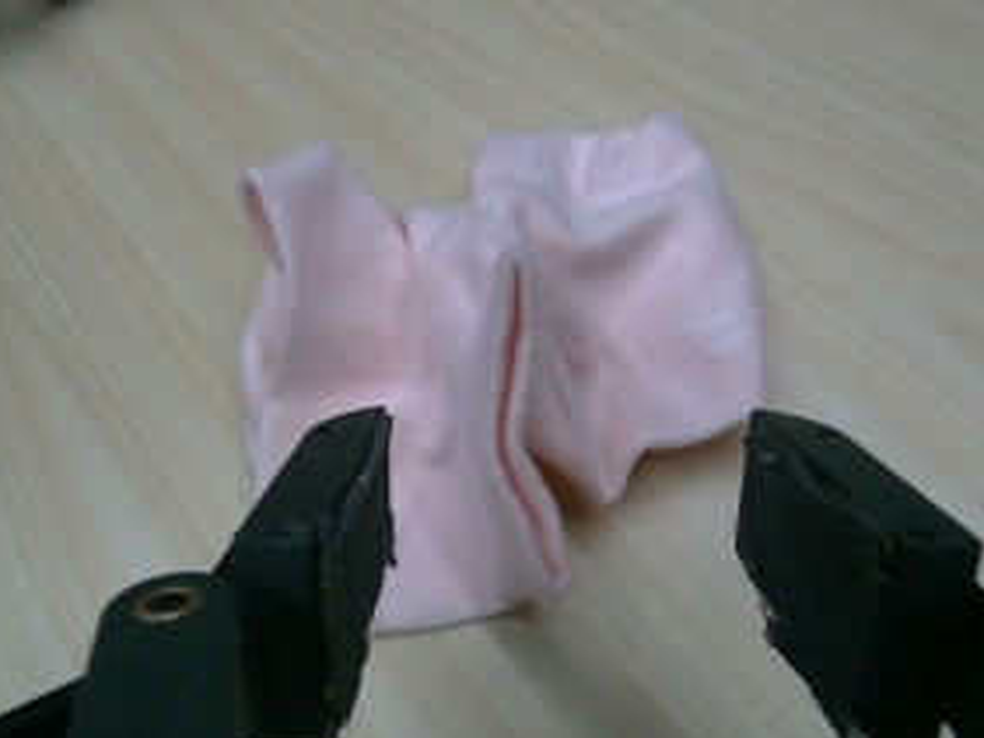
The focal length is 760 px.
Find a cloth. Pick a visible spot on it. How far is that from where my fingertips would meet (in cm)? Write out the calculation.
Where the fingertips would meet: at (559, 463), depth ≈ 11.2 cm
Cloth: at (597, 306), depth ≈ 18.3 cm
Forward = object depth − fingertip depth = 18.3 − 11.2 = 7.1 cm
Right of the fingertips ≈ 1.5 cm
Down from the fingertips ≈ -3.4 cm
Total distance = √(forward² + right² + down²) = √(7.1² + 1.5² + (-3.4)²) = 8.0 cm
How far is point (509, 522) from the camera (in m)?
0.149
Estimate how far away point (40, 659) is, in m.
0.163
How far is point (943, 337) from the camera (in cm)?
17.5
